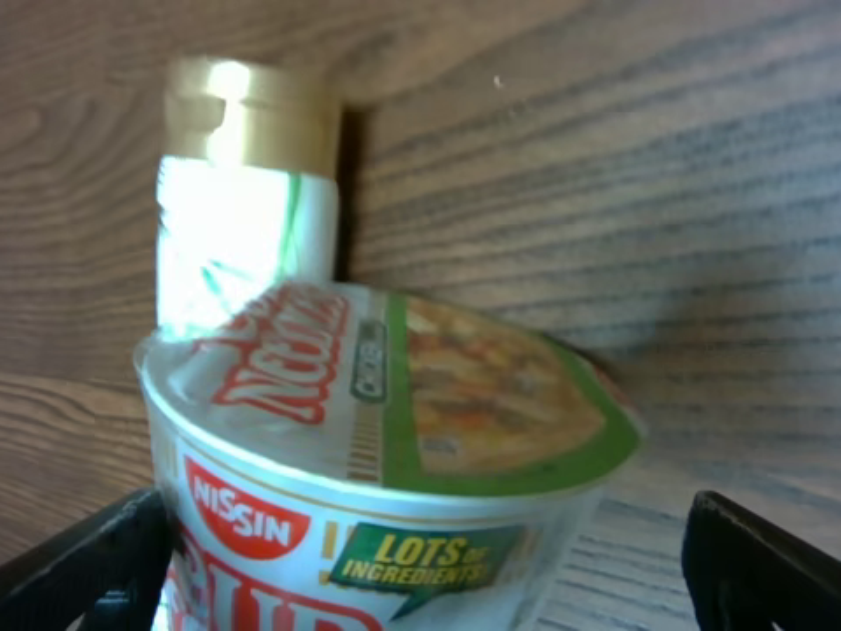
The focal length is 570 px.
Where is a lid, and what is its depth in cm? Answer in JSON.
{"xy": [253, 114], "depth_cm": 14.8}
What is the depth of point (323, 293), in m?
0.160
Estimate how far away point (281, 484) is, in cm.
7.3
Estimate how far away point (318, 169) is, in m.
0.159
